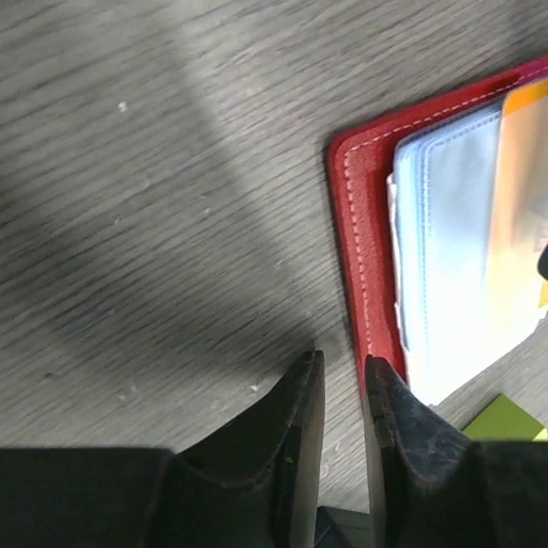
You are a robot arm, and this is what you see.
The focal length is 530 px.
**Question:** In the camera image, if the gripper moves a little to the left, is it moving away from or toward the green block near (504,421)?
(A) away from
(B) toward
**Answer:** A

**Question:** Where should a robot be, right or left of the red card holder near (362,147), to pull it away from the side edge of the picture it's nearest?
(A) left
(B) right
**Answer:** A

